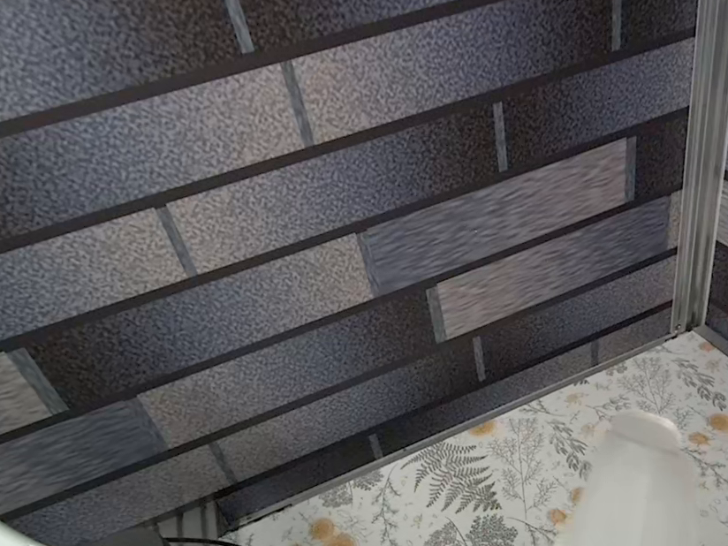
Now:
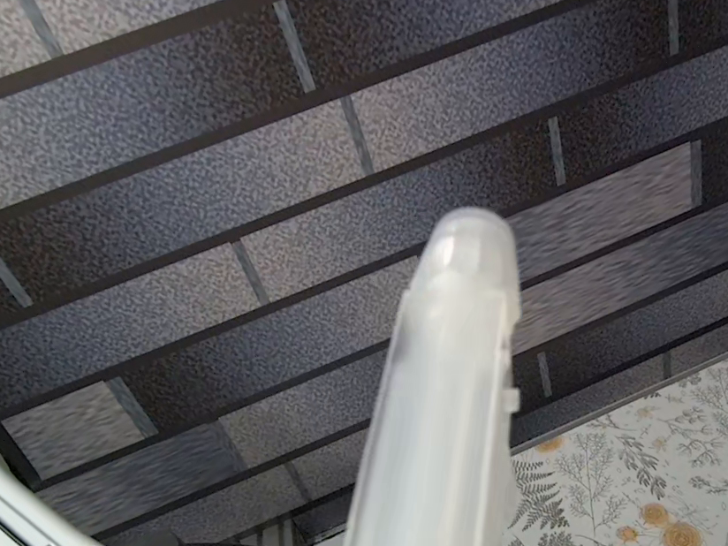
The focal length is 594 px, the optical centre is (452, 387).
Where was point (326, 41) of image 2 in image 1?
[267, 1]
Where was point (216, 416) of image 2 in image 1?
[134, 393]
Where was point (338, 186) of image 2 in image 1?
[275, 156]
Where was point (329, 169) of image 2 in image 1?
[266, 137]
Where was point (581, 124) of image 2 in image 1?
[525, 111]
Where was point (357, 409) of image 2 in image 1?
[288, 389]
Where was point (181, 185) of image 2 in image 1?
[101, 142]
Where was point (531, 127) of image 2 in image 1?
[476, 110]
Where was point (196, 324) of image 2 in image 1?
[115, 294]
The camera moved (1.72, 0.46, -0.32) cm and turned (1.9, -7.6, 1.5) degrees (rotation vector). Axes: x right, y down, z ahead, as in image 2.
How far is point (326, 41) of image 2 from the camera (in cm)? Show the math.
Same point in image 1: (267, 1)
Lens distortion: small, but non-square pixels can throw off triangulation
Estimated depth ≈ 54.1 cm
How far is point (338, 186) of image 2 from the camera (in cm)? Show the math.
Same point in image 1: (275, 156)
Lens distortion: small, but non-square pixels can throw off triangulation
Estimated depth ≈ 60.5 cm
